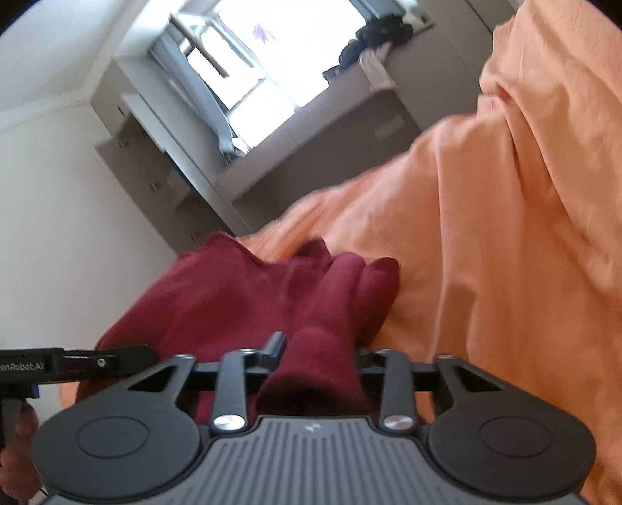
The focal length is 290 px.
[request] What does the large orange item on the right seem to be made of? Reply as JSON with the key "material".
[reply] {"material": "fabric"}
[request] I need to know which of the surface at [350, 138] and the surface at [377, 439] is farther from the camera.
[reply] The surface at [350, 138]
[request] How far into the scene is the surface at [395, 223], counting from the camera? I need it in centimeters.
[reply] 26.0 centimetres
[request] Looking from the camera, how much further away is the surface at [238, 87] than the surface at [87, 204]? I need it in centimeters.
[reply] 53.4 centimetres
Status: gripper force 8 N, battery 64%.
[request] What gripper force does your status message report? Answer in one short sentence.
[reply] The reported gripper force is 8 N.
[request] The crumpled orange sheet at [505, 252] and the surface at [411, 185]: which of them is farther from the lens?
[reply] The surface at [411, 185]
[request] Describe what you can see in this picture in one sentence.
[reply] A black and grey gripper is up against a bunched dark red cloth, with a large orange sheet beside it and a bright window and grey cabinets in the tilted background.
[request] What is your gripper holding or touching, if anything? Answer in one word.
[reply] Cloth
